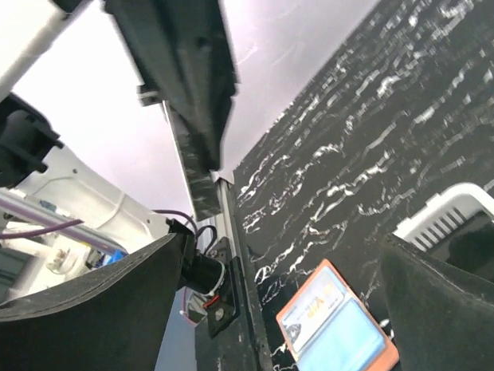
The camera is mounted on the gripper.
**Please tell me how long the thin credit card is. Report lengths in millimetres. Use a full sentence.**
The overall length of the thin credit card works out to 93 mm.

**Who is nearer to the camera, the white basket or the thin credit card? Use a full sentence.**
Between the white basket and the thin credit card, the one more in the foreground is the white basket.

